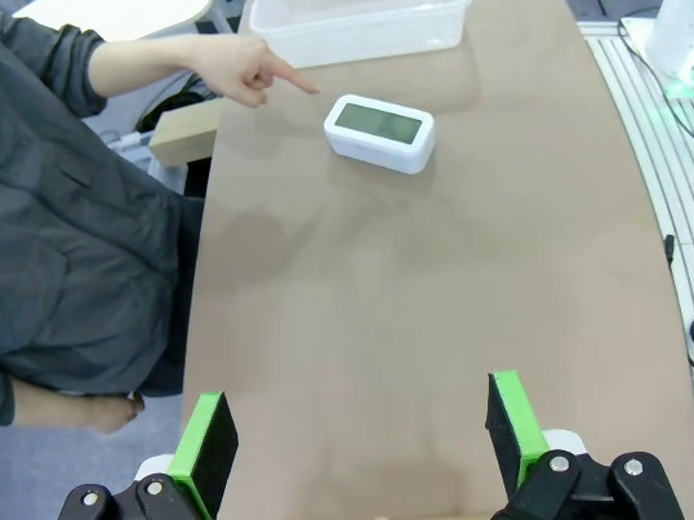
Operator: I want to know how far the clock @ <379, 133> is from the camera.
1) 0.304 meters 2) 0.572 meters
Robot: 2
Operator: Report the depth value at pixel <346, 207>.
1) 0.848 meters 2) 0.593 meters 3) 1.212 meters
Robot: 2
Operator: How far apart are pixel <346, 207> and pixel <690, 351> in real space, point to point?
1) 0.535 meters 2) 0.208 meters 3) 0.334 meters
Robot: 1
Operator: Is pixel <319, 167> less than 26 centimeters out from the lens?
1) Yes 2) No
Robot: 2
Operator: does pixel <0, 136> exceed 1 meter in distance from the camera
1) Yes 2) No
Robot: 2
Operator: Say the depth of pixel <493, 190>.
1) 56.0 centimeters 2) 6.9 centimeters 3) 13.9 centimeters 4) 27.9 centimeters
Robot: 1
